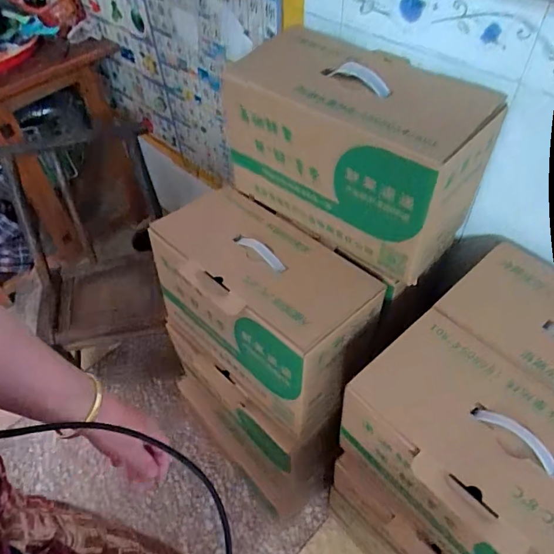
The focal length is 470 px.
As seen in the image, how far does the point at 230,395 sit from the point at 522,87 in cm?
68.0

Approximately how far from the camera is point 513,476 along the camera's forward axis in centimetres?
52.1

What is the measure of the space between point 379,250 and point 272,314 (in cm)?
18.6

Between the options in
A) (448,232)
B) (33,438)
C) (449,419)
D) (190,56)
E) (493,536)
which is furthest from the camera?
(33,438)

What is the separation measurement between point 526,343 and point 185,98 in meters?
0.991

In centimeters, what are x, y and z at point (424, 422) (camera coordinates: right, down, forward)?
(18.1, 17.9, 57.5)

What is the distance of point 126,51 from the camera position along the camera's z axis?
4.306ft

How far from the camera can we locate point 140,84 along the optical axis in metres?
1.357

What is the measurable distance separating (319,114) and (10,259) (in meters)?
1.198

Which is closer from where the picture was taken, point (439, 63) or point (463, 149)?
point (463, 149)

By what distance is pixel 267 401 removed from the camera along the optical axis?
0.788 metres

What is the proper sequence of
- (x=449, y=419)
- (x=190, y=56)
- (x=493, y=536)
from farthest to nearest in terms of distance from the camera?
(x=190, y=56)
(x=449, y=419)
(x=493, y=536)

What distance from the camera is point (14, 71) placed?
3.911ft

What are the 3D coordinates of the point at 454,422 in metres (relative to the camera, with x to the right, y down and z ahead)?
(0.217, 0.177, 0.571)

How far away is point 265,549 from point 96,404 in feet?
2.779

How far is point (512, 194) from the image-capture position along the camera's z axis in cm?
77.4

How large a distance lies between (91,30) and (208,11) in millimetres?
582

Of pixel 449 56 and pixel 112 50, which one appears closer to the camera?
pixel 449 56

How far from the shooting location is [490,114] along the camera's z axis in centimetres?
58.4

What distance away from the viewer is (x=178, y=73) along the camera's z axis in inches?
45.79

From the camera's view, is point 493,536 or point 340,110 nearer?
point 493,536

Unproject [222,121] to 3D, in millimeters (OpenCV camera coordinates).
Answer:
(-132, -376, 1129)

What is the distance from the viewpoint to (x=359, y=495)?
0.796m
